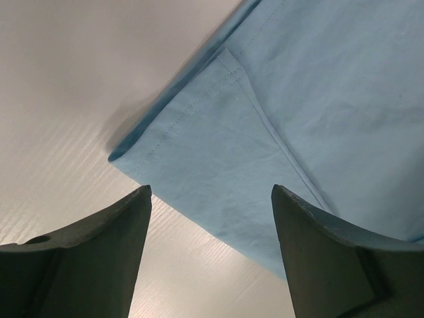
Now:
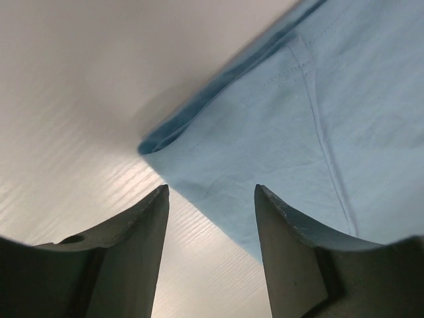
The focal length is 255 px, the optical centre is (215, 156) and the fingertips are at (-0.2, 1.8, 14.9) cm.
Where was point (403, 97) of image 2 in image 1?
[347, 87]
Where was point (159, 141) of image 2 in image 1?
[126, 150]
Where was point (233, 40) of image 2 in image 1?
[172, 60]
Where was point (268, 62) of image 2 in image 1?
[204, 74]
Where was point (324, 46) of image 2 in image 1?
[255, 53]
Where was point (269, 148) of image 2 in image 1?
[226, 146]
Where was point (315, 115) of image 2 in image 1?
[258, 112]
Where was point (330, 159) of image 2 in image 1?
[287, 150]
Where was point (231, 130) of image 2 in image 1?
[186, 134]
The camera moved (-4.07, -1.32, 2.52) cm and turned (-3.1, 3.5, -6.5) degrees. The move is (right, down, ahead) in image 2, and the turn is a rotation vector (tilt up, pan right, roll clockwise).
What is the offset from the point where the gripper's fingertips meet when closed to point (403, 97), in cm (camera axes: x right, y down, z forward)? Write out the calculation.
Match in image 1: (347, 87)
Lens distortion: small
Corrected for the turn = (347, 87) rotated by (3.1, -3.5, 6.5) degrees = (337, 89)
Disparity in x = 337 - 403 = -66 px
Pixels from centre = 337 - 215 = 122 px
Depth = (focal length * move right - pixels from centre * move ahead) / disparity = (255 * (-4.07) - 122 * 2.52) / (-66) = (-1037.85 - 307.44) / (-66) = -1345.29 / (-66) = 20.4 cm
Right of the camera: about 15.2 cm
Down from the camera: about -4.8 cm
From the fingertips = (right, down, depth) - fingertips = (15.2, -4.8, 20.4) - (-0.2, 1.8, 14.9) = (15.4, -6.6, 5.5) cm
Between the fingers? no
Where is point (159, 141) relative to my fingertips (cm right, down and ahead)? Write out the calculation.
Match in image 1: (126, 150)
Lens distortion: small
Corrected for the turn = (126, 150) rotated by (3.1, -3.5, 6.5) degrees = (110, 125)
Disparity in x = 110 - 159 = -49 px
Pixels from centre = 110 - 215 = -105 px
Depth = (focal length * move right - pixels from centre * move ahead) / disparity = (255 * (-4.07) - (-105) * 2.52) / (-49) = (-1037.85 - (-264.6)) / (-49) = -773.25 / (-49) = 15.8 cm
Right of the camera = (x - centre x) * depth / focal length = (159 - 215) * 15.8 / 255 = -3.5 cm
Down from the camera = (y - centre y) * depth / focal length = (141 - 156) * 15.8 / 255 = -0.9 cm
From the fingertips = (right, down, depth) - fingertips = (-3.5, -0.9, 15.8) - (-0.2, 1.8, 14.9) = (-3.3, -2.7, 0.9) cm
Between the fingers? no
